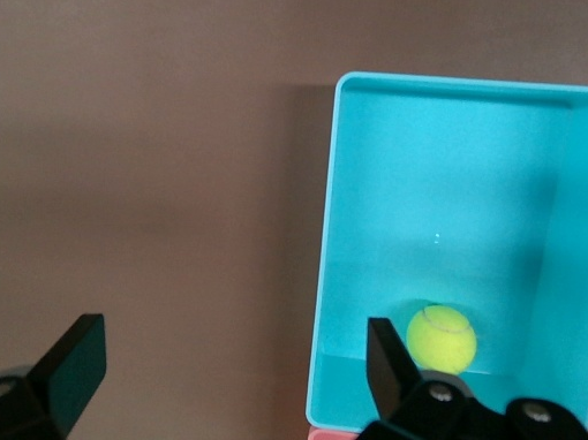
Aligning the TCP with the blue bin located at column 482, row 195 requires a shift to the right.
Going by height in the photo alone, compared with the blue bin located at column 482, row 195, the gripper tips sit lower.
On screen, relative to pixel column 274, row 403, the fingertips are higher.
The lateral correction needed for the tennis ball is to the right.
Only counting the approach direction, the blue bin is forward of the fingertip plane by 28.2 cm.
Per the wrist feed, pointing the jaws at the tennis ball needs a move down.
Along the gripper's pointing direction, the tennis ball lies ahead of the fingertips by 24.7 cm.
